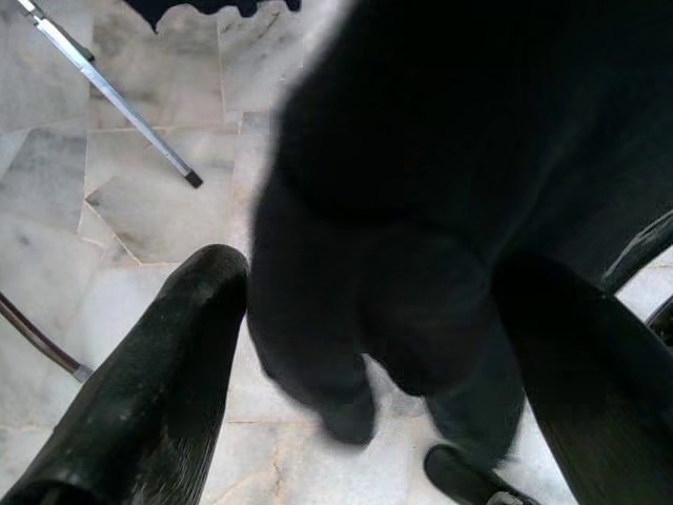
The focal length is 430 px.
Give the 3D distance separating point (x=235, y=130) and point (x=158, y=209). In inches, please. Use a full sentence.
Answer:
The real-world distance between point (x=235, y=130) and point (x=158, y=209) is approximately 8.7 in.
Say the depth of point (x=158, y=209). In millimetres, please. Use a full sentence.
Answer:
The camera is separated from point (x=158, y=209) by 837 mm.
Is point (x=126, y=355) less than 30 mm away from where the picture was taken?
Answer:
nope
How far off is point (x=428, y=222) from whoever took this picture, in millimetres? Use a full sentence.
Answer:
Point (x=428, y=222) lies at roughly 76 mm from the camera.
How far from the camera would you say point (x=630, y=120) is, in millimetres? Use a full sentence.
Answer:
The distance between the lens and point (x=630, y=120) is 77 mm.
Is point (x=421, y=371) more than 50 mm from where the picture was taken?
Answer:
yep
